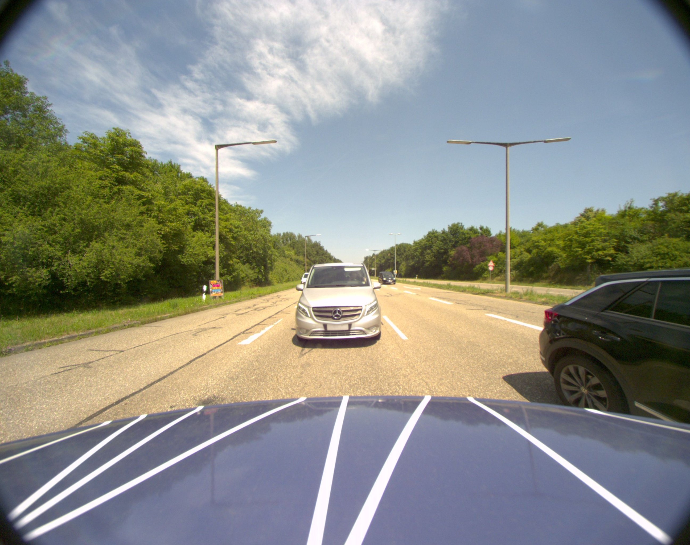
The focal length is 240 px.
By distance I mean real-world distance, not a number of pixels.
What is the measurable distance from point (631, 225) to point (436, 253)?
115 feet

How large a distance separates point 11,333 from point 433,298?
16880 mm

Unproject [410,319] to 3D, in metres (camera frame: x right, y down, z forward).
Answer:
(2.25, 1.56, 8.54)

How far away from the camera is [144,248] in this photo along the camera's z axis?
37.0 ft

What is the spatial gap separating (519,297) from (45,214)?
21.1 metres

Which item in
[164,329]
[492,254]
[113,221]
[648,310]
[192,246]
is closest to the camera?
[648,310]

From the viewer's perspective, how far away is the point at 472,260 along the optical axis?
45.8 meters

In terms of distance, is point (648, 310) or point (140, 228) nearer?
point (648, 310)

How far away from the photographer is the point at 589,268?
23.8m

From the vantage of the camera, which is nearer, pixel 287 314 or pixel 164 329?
pixel 164 329

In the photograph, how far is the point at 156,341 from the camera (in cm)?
630

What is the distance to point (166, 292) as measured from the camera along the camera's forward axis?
1540 cm

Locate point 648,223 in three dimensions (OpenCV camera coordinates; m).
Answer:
(30.73, -5.20, 24.63)

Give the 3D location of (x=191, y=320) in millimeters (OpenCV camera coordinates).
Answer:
(-5822, 1711, 9106)

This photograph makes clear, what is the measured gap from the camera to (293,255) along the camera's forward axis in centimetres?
6916

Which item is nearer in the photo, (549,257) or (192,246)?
(192,246)

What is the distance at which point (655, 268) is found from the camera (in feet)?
62.6

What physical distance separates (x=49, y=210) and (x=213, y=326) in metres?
9.28

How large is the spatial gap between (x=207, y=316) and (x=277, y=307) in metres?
3.25

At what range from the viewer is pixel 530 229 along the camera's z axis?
1865 inches

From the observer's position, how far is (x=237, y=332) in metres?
7.16

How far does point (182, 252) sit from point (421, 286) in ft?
73.1

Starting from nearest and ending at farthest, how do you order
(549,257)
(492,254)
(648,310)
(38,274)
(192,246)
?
(648,310)
(38,274)
(192,246)
(549,257)
(492,254)
